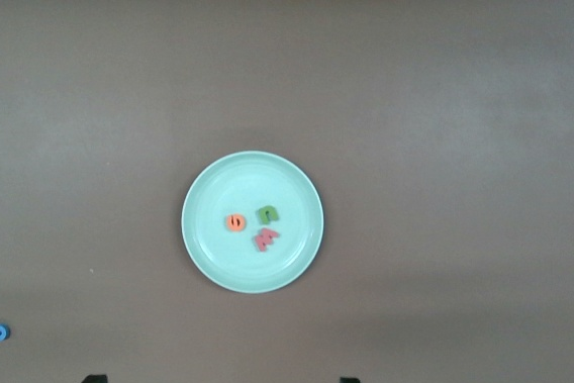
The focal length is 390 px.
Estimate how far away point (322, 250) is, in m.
0.579
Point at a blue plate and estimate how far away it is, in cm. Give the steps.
Location: (245, 182)
Edges: (182, 222), (322, 222)
Apparent size = 322 - 182 = 140 px
Physical size ~ 19.8 cm
Distance from the camera = focal length * physical size / apparent size = 390 * 19.8 / 140 = 55.2 cm
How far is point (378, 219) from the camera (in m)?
0.572
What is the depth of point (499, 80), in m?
0.543
